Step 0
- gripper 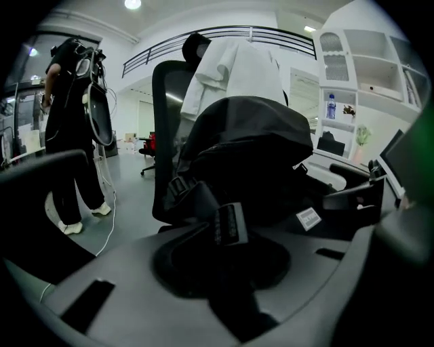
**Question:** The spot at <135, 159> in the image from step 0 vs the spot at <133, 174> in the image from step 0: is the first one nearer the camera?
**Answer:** no

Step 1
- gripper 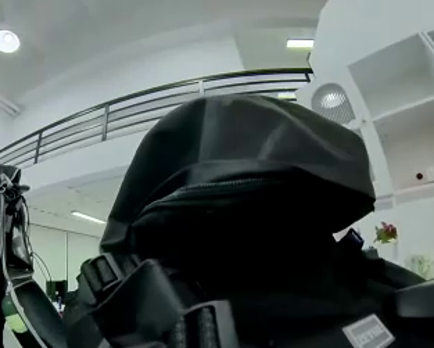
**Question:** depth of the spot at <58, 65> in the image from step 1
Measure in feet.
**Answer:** 11.4 feet

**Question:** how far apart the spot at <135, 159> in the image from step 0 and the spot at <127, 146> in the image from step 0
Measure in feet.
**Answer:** 3.8 feet

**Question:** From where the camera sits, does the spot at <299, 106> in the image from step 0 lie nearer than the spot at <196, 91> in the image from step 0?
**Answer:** no

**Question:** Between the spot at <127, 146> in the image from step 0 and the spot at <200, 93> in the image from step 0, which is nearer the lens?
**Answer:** the spot at <200, 93> in the image from step 0

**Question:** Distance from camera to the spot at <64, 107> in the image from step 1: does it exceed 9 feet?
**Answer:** yes

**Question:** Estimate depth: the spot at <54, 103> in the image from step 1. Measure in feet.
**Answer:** 11.6 feet

